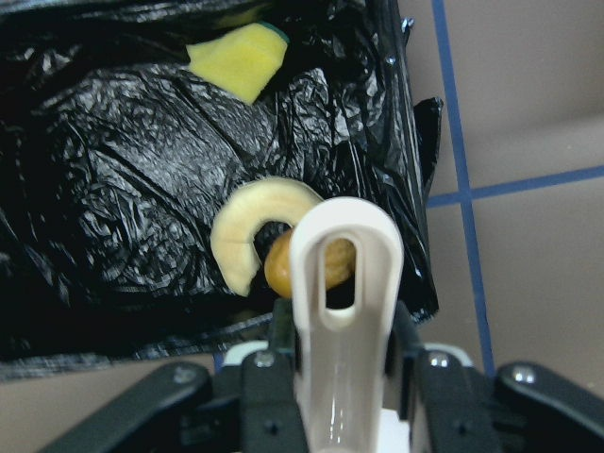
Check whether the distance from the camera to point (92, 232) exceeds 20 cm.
yes

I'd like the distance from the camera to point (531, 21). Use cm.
approx. 36.8 cm

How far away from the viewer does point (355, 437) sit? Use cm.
approx. 15.9 cm

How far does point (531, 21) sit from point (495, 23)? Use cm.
approx. 3.0 cm

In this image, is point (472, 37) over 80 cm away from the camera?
no

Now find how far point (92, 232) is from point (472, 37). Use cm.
approx. 36.3 cm

